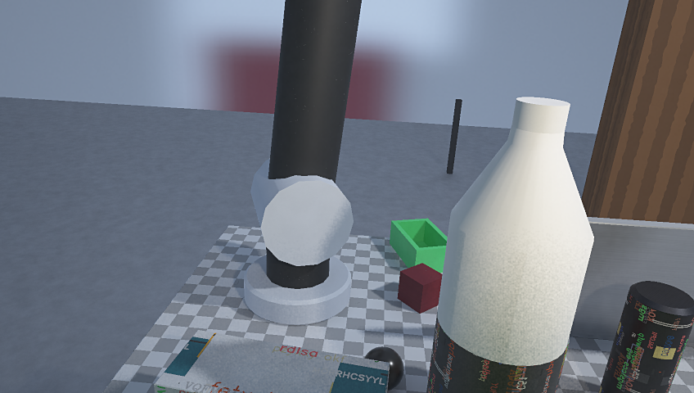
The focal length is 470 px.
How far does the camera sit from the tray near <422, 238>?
0.799 m

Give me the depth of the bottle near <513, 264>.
0.273 m

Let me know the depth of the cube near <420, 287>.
0.599 m

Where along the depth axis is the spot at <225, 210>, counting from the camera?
2.590 m

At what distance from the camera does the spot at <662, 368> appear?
0.420 m

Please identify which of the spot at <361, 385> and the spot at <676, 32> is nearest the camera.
the spot at <361, 385>

